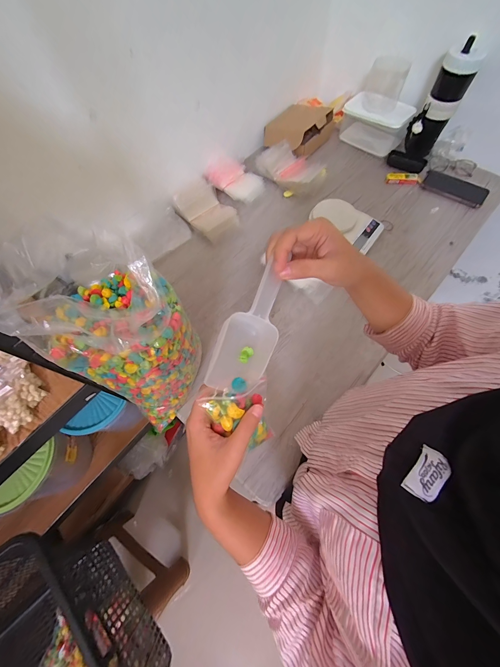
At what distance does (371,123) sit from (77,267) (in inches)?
37.34

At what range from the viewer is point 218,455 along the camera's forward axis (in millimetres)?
260

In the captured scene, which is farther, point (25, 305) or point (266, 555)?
point (266, 555)

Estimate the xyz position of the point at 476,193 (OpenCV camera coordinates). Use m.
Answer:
(0.620, -0.383, 0.730)

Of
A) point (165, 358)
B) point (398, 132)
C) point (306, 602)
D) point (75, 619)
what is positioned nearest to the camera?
point (306, 602)

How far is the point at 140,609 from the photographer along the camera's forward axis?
1.996 feet

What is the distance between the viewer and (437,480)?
0.566 ft

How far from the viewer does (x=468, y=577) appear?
135mm

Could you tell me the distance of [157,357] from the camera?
0.340 metres

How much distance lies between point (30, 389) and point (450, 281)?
143.6cm

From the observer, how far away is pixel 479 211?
2.319 feet

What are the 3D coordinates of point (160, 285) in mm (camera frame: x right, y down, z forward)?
(-119, -64, 356)

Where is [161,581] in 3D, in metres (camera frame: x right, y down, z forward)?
(-0.304, 0.855, 0.917)

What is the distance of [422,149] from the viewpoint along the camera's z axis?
0.827 meters

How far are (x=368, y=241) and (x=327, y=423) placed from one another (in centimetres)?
50.5

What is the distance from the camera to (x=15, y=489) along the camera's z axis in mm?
578

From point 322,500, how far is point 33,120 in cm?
77.7

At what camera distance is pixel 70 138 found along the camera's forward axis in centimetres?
54.5

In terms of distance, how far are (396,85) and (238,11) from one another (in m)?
0.475

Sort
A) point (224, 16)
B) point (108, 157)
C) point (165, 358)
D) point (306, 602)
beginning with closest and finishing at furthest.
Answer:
point (306, 602)
point (165, 358)
point (108, 157)
point (224, 16)

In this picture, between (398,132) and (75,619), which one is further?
(398,132)

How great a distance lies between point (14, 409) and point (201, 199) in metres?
0.627

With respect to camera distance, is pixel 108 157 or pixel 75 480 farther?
pixel 75 480
